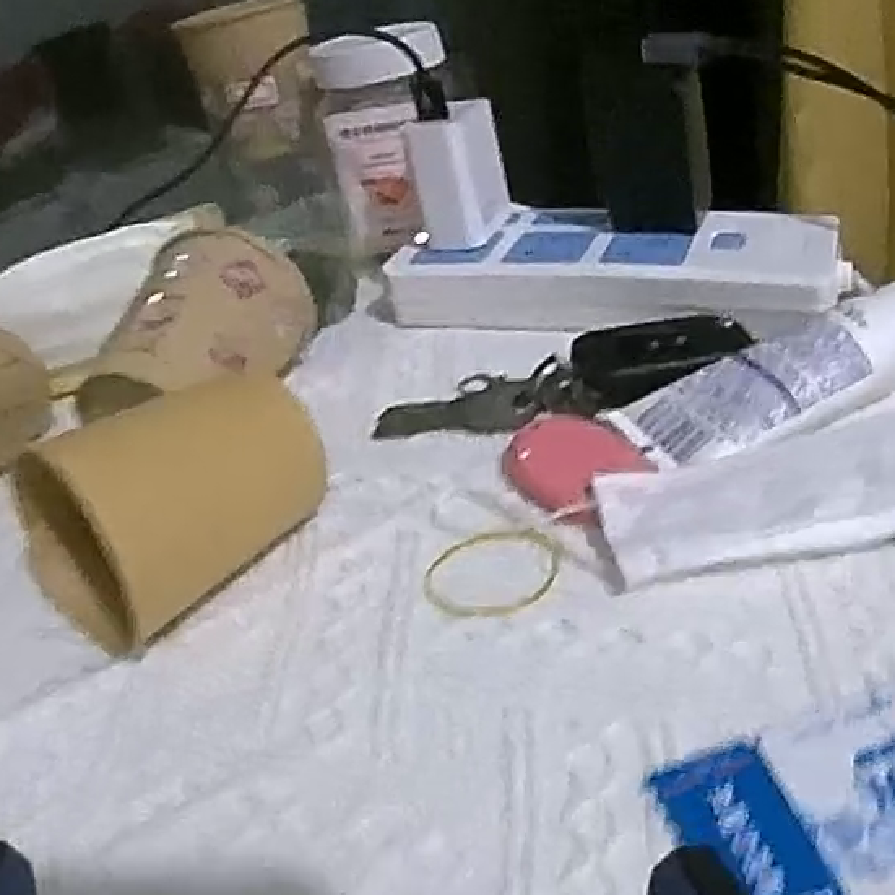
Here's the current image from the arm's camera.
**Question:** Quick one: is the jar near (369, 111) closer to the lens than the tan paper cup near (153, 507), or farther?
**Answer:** farther

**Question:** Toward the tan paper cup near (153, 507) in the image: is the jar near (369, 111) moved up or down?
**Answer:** down

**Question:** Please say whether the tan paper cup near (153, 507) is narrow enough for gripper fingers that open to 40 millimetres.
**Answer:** no

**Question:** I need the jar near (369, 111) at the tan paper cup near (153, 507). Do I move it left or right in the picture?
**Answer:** left

